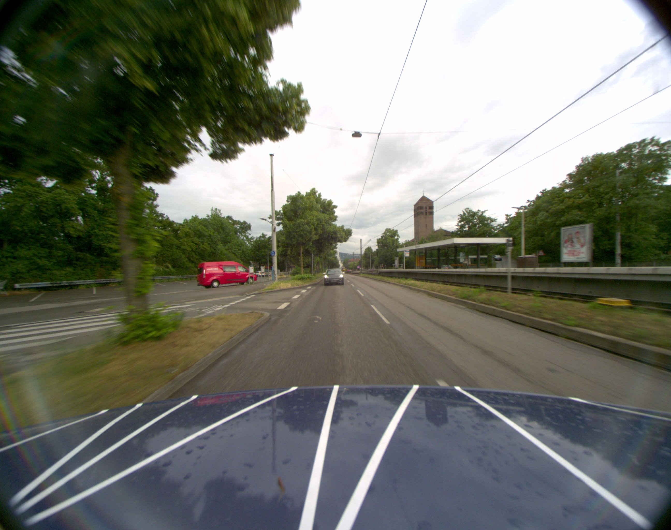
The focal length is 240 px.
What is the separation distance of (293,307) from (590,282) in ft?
39.6

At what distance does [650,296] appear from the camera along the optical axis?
7724mm

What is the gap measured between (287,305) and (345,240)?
27836 millimetres

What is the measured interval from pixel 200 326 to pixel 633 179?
38887mm

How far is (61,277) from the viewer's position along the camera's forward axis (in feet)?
62.6

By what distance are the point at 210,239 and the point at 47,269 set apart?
22.4 m

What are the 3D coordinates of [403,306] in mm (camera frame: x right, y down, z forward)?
(2654, 1529, 9297)

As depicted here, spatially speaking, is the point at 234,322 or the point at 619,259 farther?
the point at 619,259

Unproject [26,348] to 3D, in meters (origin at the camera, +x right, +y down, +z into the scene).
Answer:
(-7.87, 2.05, 5.97)

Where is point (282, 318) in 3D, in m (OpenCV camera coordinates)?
(-1.75, 1.64, 7.54)

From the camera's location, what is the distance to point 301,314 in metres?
8.26

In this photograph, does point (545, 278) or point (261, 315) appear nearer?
point (261, 315)

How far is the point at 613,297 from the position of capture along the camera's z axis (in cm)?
875

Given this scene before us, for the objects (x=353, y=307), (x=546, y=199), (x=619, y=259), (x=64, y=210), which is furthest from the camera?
(x=546, y=199)

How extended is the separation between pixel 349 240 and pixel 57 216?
1173 inches

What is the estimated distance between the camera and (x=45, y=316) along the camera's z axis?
10051 millimetres

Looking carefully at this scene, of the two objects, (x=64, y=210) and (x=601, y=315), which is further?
(x=64, y=210)

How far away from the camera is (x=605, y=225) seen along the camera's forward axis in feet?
85.1

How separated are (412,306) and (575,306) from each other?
4.88m

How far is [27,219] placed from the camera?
1598cm

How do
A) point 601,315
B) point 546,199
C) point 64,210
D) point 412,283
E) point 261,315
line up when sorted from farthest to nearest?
point 546,199 > point 64,210 > point 412,283 > point 261,315 > point 601,315

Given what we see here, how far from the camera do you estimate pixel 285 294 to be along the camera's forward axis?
14.6m

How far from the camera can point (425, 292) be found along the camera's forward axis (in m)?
12.5
